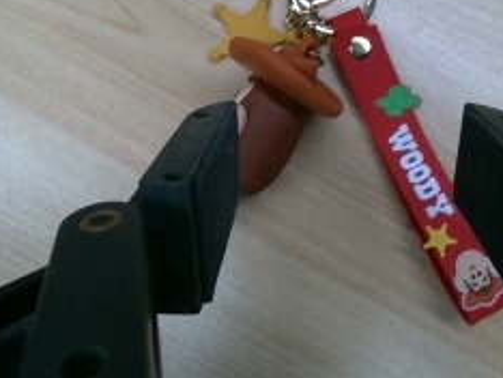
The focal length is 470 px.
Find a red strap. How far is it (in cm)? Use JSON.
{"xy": [385, 97], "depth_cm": 15.7}
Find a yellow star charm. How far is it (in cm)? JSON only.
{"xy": [246, 24], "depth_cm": 16.0}
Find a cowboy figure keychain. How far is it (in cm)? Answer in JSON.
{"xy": [284, 95], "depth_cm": 13.5}
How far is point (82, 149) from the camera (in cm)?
15.4
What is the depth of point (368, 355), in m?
0.153
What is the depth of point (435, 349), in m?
0.155
